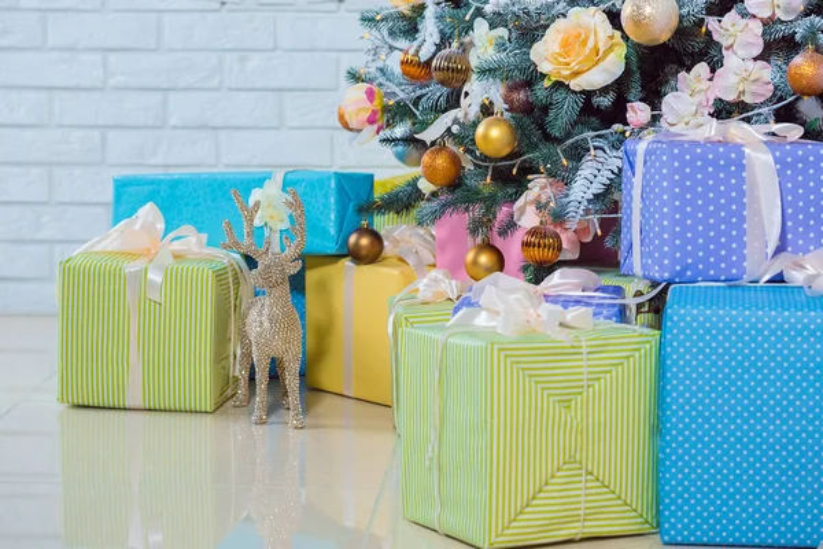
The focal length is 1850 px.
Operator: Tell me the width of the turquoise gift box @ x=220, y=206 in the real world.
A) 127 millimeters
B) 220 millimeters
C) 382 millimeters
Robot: C
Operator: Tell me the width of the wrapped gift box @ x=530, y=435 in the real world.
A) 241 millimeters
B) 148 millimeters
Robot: A
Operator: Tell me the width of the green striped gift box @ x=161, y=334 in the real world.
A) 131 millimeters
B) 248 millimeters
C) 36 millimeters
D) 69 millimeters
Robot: B
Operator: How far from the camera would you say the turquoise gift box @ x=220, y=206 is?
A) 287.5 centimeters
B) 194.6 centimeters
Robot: A
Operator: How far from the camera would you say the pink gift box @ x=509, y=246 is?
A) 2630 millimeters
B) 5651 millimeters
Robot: A
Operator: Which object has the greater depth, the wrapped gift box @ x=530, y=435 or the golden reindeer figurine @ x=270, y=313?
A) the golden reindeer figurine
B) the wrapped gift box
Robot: A
